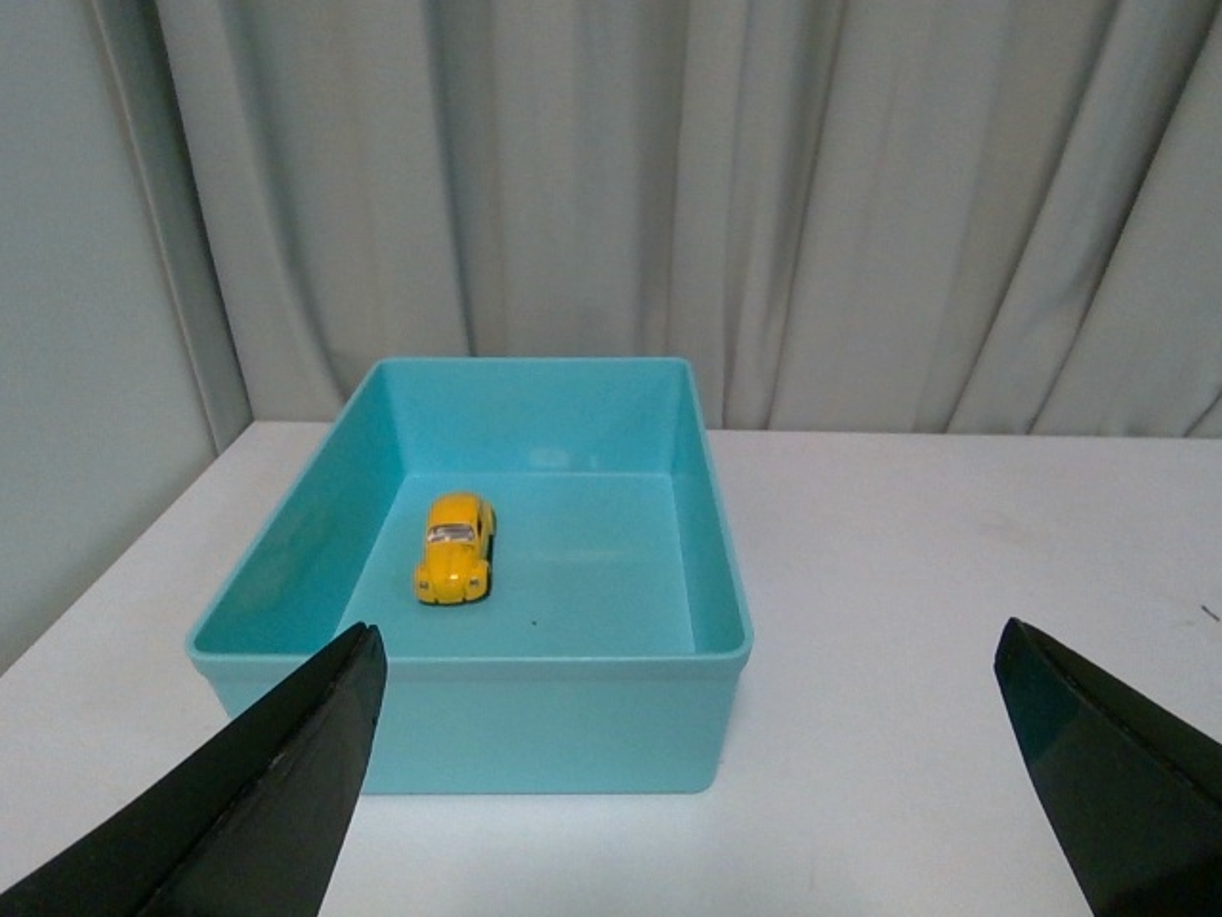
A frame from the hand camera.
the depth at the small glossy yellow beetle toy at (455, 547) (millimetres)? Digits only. 475
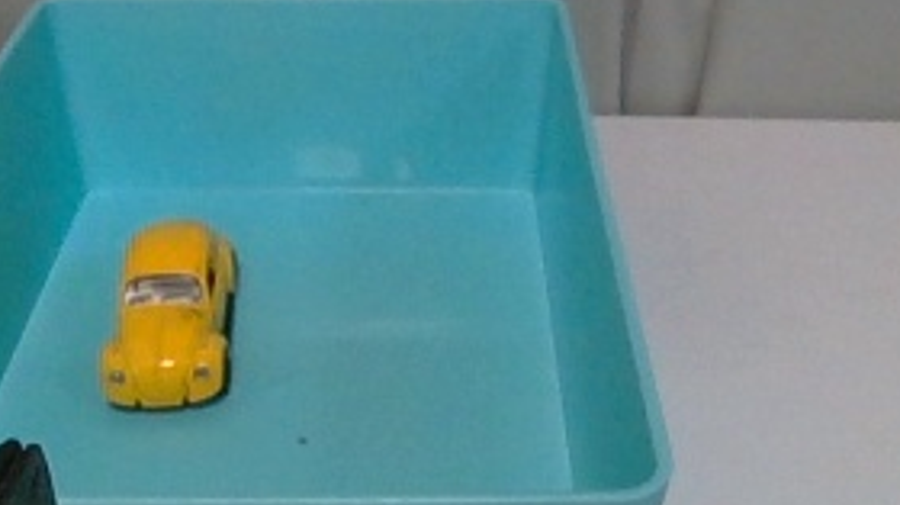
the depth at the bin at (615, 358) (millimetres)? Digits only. 363
